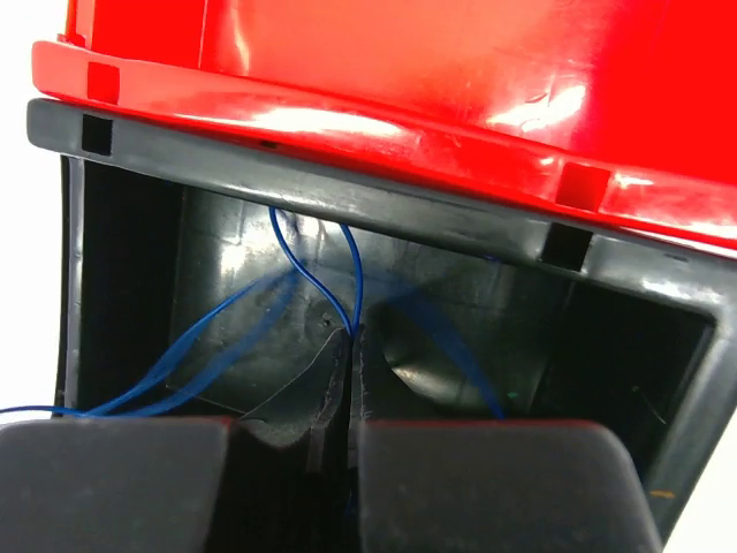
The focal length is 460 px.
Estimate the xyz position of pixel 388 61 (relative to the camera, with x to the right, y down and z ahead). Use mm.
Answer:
(6, -70, 145)

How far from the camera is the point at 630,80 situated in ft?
0.439

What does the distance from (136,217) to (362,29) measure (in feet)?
0.317

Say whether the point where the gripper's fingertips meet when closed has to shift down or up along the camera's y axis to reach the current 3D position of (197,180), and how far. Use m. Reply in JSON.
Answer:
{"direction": "up", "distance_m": 0.038}

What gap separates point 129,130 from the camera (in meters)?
0.084

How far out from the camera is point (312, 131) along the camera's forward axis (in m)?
0.079

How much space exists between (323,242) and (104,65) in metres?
0.089

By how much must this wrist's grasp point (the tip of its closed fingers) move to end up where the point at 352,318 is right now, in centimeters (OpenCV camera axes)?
(-0.1, -0.5, 1.6)

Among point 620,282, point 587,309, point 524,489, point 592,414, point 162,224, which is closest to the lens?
point 524,489

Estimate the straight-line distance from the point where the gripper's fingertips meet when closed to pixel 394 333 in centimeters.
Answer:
2.0

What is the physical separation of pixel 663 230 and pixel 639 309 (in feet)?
0.098

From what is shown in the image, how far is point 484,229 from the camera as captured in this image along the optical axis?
76 millimetres

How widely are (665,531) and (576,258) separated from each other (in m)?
0.054

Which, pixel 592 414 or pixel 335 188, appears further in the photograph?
pixel 592 414

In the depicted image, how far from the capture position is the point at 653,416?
3.23 inches

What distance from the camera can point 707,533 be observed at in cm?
16.0

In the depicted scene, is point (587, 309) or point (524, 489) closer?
point (524, 489)

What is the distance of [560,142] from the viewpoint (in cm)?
14.1

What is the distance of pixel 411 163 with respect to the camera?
0.253 feet

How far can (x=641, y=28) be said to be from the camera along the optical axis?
0.131m

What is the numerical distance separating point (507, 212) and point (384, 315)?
9.3cm

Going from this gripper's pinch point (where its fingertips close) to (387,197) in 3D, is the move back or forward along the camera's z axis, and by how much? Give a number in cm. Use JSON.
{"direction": "back", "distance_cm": 7.1}

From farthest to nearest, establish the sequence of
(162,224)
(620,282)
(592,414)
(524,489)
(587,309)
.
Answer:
1. (162,224)
2. (587,309)
3. (592,414)
4. (620,282)
5. (524,489)

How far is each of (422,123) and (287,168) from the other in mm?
25

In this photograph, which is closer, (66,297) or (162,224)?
(66,297)

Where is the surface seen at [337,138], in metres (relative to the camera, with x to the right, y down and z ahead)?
(-0.006, -0.024, 0.079)

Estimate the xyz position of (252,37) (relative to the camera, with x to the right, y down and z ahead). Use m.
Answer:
(-0.040, -0.081, 0.152)
